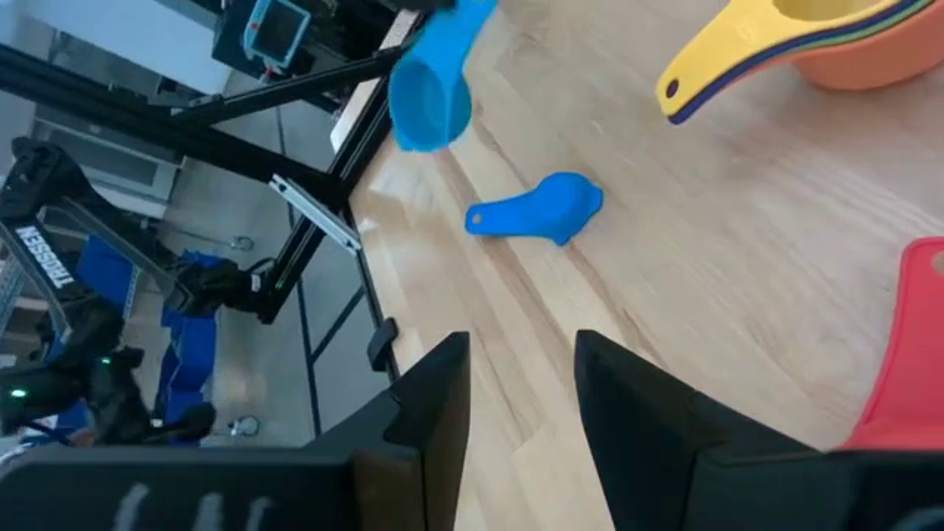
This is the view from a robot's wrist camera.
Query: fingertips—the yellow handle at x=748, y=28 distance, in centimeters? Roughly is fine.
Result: 22 cm
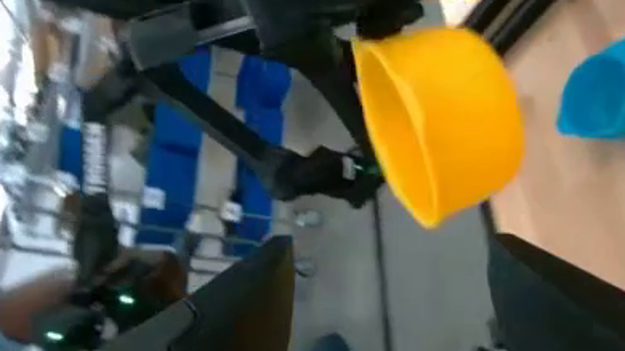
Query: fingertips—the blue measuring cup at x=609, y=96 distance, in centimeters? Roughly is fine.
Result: 35 cm
